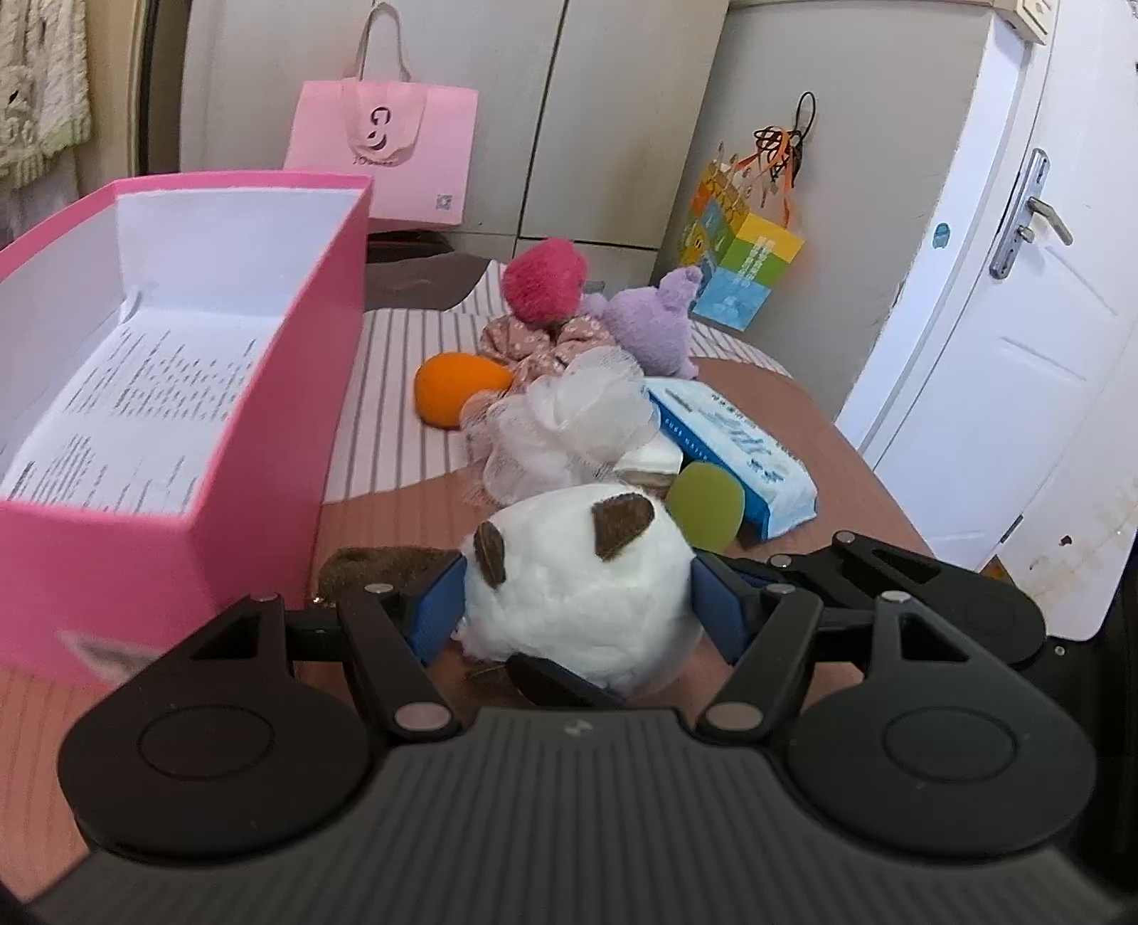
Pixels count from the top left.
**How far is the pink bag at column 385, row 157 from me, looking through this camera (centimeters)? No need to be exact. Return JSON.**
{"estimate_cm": 74}

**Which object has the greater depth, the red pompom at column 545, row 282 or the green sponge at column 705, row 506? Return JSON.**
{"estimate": "red pompom"}

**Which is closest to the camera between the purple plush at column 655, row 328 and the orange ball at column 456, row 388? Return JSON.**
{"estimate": "orange ball"}

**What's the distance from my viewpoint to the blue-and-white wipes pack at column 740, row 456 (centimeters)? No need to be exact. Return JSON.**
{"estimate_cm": 28}

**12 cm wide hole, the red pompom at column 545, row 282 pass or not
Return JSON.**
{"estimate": true}

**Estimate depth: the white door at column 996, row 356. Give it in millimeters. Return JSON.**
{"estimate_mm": 682}

